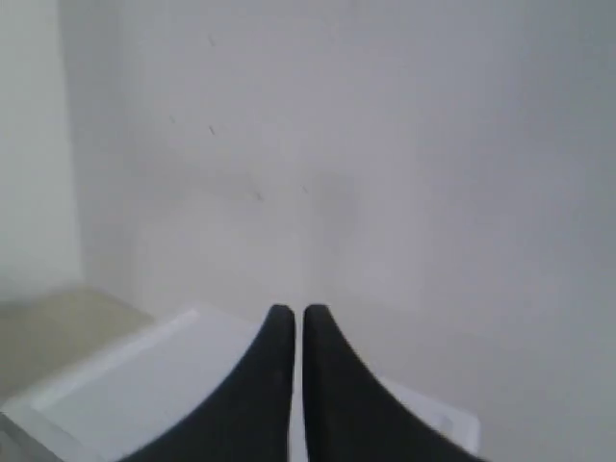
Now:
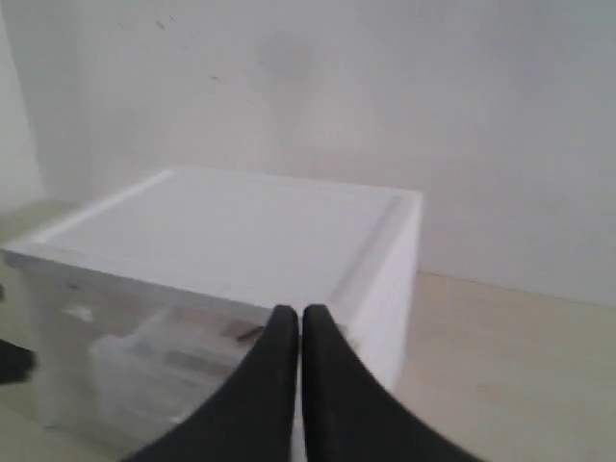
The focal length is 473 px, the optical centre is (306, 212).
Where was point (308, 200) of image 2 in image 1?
hidden
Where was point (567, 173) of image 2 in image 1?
out of view
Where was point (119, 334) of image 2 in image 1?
out of view
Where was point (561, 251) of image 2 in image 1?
out of view
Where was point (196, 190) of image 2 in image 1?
[215, 346]
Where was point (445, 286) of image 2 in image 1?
out of view
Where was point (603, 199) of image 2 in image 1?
out of view
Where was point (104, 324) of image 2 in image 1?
out of view
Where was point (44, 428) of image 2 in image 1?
out of view
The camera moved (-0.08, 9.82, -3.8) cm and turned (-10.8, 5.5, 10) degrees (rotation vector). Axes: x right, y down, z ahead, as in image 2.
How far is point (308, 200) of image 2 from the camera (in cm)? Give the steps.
Match in image 1: hidden, so can't triangulate
Depth ~ 54.3 cm
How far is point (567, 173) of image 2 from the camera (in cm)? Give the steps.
Match in image 1: out of view, so can't triangulate
Depth ~ 64.3 cm
